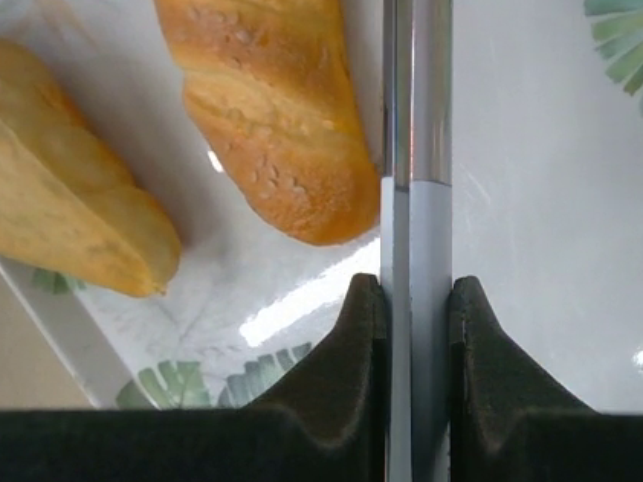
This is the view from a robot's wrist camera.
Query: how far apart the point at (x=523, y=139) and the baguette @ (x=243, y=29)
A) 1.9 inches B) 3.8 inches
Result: B
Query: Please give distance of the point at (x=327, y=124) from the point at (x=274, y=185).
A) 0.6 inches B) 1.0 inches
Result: B
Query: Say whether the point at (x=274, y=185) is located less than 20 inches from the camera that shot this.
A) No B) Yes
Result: B
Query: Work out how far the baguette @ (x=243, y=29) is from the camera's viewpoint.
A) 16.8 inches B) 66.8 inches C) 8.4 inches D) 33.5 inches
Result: C
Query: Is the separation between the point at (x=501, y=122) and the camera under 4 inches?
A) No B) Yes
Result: A
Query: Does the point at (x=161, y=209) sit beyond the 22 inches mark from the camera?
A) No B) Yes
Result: A
